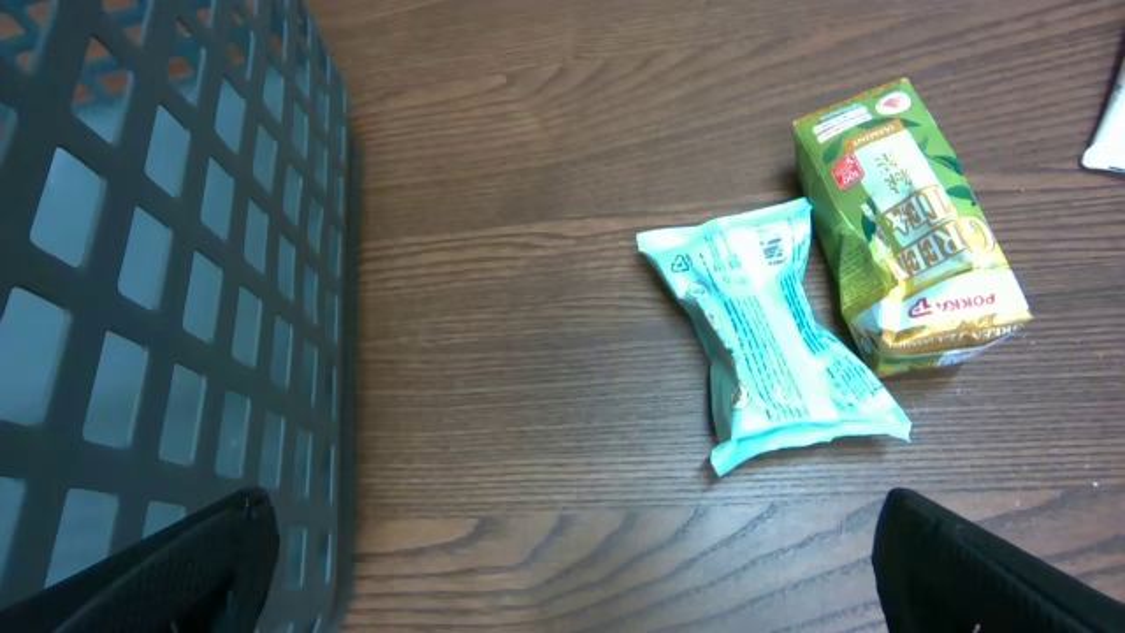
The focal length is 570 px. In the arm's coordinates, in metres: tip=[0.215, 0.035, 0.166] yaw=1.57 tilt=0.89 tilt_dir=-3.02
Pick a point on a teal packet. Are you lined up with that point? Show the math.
Teal packet: at (798, 396)
Where the gripper would land if it went straight down: (618, 556)
Gap right in the image ≈ 0.079 m
Gap up in the image ≈ 0.060 m
Image right, in the arm's axes = (cos(yaw), sin(yaw)) = (cos(1.57), sin(1.57)) = (0.001, 1.000)
Image up, in the arm's axes = (-sin(yaw), cos(yaw)) = (-1.000, 0.001)
Move = gap right · image right + gap up · image up = 0.079 · (0.001, 1.000) + 0.060 · (-1.000, 0.001) = (-0.060, 0.079) m
New position = tip + move = (0.215, 0.035) + (-0.060, 0.079) = (0.155, 0.114) m
Distance to move = √((-0.060)² + 0.079²) = 0.099 m
Lined up (within 0.02 m)? 0.099 ≥ 0.02, so no
